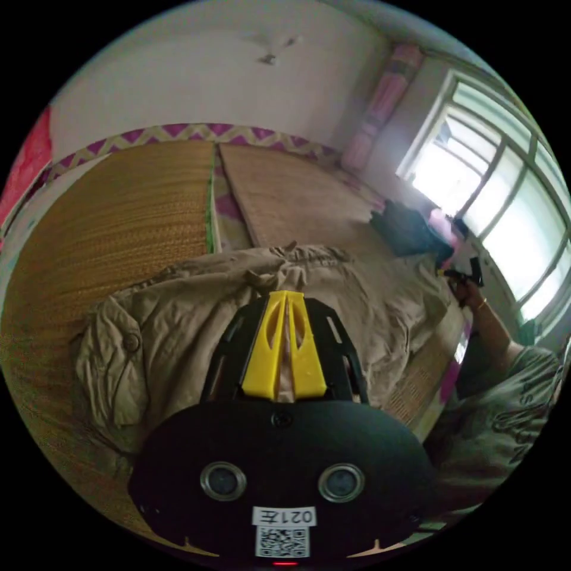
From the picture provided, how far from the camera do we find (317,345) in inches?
3.12

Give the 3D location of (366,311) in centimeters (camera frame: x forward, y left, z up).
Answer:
(34.9, -17.1, -4.6)

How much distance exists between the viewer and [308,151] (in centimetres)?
139.7

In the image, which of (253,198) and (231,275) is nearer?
(231,275)

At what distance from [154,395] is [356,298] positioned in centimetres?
40.4

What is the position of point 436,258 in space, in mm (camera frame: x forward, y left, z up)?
(598, -690, 149)

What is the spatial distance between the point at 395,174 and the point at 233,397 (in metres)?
1.953

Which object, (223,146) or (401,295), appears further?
(223,146)

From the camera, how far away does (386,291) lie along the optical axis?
0.421m

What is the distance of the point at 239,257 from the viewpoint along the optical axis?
0.963 feet

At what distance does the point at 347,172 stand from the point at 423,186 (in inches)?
32.56

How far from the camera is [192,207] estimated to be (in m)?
0.398

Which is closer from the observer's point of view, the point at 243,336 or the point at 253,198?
the point at 243,336

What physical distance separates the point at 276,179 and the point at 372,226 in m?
0.523

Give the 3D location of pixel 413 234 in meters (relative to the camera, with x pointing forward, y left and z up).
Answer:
(0.565, -0.518, 0.232)

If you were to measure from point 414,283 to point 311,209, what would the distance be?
48.1cm

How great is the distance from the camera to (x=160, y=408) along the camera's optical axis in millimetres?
134

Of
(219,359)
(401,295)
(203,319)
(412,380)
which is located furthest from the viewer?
(401,295)

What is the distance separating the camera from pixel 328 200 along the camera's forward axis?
29.30 inches

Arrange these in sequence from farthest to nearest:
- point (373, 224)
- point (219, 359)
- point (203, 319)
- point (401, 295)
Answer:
1. point (373, 224)
2. point (401, 295)
3. point (203, 319)
4. point (219, 359)

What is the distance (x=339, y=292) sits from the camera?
1.170 ft

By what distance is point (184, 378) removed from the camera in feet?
0.537

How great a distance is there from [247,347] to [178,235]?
0.372m
